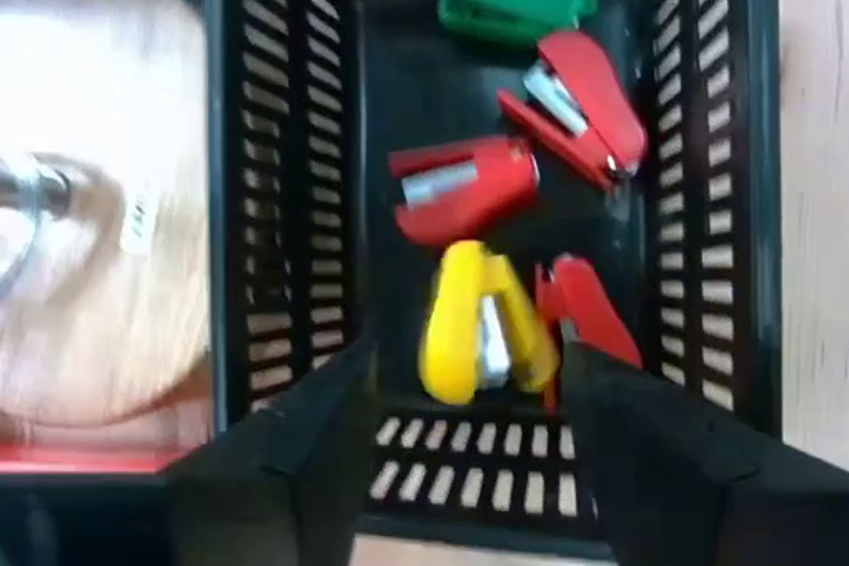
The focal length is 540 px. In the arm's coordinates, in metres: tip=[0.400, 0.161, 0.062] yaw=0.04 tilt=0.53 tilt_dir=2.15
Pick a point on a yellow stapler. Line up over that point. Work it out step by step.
Yellow stapler: at (485, 342)
Going straight down, the gripper lands at: (492, 371)
Error right in the picture ≈ -0.002 m
Error up in the picture ≈ 0.007 m
Picture right, in the arm's axes = (cos(yaw), sin(yaw)) = (cos(0.04), sin(0.04)) = (0.999, 0.040)
Picture up, in the arm's axes = (-sin(yaw), cos(yaw)) = (-0.040, 0.999)
Move = error right × picture right + error up × picture up = -0.002 × (0.999, 0.040) + 0.007 × (-0.040, 0.999) = (-0.002, 0.007) m
Goal = tip + move = (0.400, 0.161) + (-0.002, 0.007) = (0.398, 0.168) m
Distance to move = √((-0.002)² + 0.007²) = 0.007 m
Already lined up (within 0.02 m)? 0.007 < 0.02, so yes
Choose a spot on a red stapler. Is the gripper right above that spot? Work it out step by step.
Red stapler: at (596, 139)
Going straight down, the gripper lands at: (492, 371)
Error right in the picture ≈ 0.025 m
Error up in the picture ≈ 0.057 m
Picture right, in the arm's axes = (cos(yaw), sin(yaw)) = (cos(0.04), sin(0.04)) = (0.999, 0.040)
Picture up, in the arm's axes = (-sin(yaw), cos(yaw)) = (-0.040, 0.999)
Move = error right × picture right + error up × picture up = 0.025 × (0.999, 0.040) + 0.057 × (-0.040, 0.999) = (0.023, 0.058) m
Goal = tip + move = (0.400, 0.161) + (0.023, 0.058) = (0.423, 0.219) m
Distance to move = √(0.023² + 0.058²) = 0.062 m
Lined up (within 0.02 m)? 0.062 ≥ 0.02, so no
